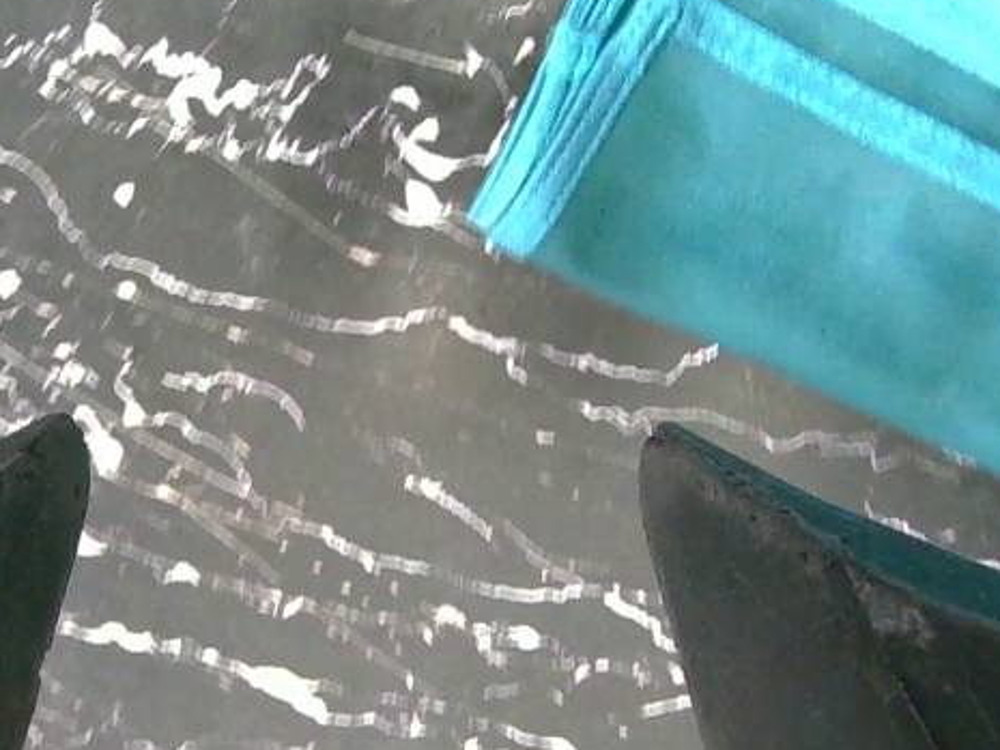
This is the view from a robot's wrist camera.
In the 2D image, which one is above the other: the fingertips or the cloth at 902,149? the cloth at 902,149
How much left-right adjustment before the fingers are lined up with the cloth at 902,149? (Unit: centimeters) right: 10.0 cm
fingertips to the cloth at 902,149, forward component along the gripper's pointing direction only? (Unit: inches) 2.0 in
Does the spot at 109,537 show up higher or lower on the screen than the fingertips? lower
